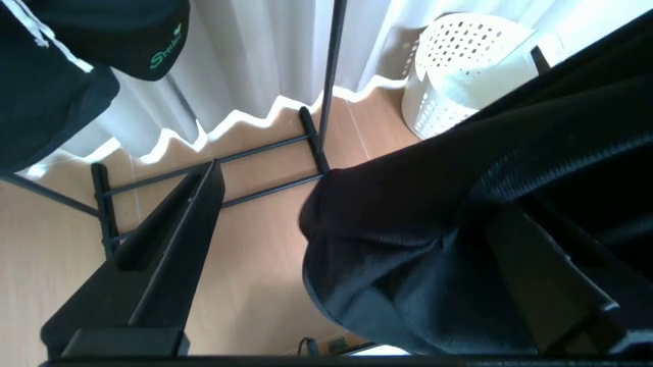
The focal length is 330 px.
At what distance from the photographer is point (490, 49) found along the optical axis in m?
1.18

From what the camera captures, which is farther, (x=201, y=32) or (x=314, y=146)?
(x=314, y=146)

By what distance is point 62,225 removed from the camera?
3.573 feet

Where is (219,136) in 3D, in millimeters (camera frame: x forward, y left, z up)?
(1220, 377, 167)

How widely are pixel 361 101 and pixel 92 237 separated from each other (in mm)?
1057

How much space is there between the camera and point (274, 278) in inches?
42.58

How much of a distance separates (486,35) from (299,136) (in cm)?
73.3

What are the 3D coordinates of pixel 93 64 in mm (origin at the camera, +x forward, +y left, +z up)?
(470, 325, 165)

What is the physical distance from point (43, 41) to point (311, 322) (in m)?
0.94

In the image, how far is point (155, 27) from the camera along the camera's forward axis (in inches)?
19.72

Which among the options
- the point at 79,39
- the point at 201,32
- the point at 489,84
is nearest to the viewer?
the point at 79,39

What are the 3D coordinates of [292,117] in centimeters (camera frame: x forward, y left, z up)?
(126.6, 11.8, 24.2)

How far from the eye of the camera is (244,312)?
1.04m

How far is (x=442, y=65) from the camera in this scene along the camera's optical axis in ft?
4.25

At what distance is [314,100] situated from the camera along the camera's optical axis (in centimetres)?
122.4

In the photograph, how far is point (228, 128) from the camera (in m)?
1.23

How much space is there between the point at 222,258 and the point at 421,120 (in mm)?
812

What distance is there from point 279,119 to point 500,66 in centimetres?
81.8

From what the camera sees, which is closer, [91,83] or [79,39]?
[79,39]

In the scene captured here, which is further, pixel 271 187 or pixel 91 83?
pixel 271 187

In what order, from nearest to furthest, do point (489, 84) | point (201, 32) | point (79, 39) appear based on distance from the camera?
point (79, 39), point (201, 32), point (489, 84)

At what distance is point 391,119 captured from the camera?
1301mm

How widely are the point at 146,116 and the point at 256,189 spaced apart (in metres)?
0.41
